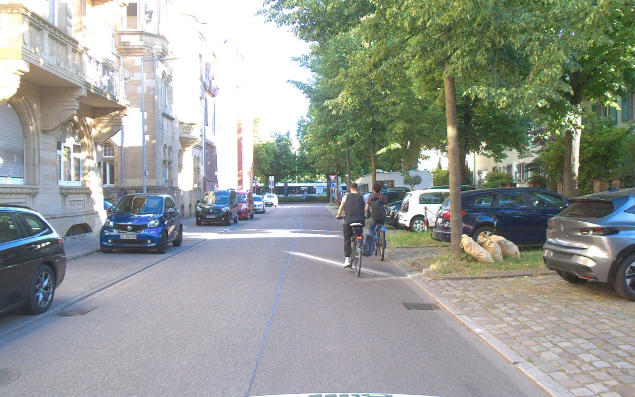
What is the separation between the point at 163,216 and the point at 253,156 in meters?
59.7

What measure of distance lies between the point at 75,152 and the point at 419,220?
11.9m

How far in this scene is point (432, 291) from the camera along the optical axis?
864 cm

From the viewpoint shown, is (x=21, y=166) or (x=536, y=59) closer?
(x=536, y=59)

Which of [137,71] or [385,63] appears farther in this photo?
[137,71]

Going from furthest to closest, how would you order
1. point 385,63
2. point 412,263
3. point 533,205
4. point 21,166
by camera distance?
point 21,166 > point 533,205 > point 412,263 > point 385,63

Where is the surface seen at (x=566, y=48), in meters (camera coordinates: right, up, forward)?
(3.31, 1.90, 7.26)

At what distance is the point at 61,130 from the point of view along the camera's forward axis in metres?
16.0

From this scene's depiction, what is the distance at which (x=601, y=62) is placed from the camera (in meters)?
14.5

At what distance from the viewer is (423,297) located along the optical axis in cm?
818

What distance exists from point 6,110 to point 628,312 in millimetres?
13865

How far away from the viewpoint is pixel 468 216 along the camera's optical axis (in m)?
12.6

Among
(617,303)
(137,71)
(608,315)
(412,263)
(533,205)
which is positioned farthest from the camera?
(137,71)

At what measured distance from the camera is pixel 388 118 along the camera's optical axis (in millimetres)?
22631

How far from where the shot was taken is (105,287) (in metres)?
9.39

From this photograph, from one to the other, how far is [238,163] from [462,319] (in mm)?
56111

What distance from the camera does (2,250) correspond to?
6.52 metres

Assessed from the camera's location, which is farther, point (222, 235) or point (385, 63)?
point (222, 235)

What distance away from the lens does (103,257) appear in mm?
13385

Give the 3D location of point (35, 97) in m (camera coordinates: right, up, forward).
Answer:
(-7.65, 2.49, 14.24)

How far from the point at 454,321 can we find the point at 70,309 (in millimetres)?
5399

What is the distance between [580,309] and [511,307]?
823mm

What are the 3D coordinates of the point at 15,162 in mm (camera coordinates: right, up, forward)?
(-7844, 803, 13639)
